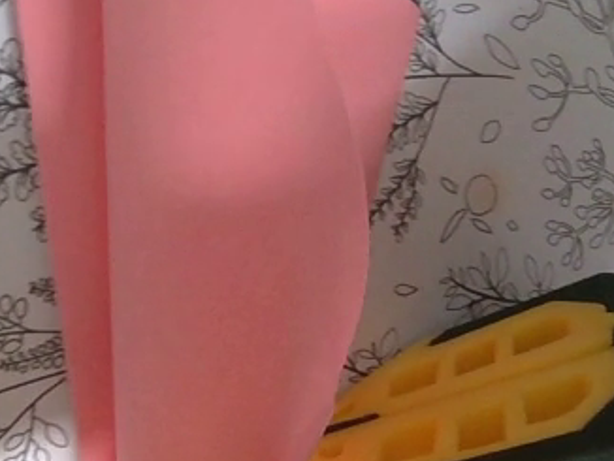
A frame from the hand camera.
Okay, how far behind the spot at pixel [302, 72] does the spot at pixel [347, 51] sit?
Roughly 2cm.
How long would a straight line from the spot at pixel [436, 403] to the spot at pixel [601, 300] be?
3cm
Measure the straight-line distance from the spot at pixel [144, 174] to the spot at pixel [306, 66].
Straight line: 3cm.
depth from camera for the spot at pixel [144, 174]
The camera is 11cm from the spot at pixel [144, 174].
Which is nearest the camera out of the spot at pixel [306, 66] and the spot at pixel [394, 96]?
Pretty sure it's the spot at pixel [306, 66].
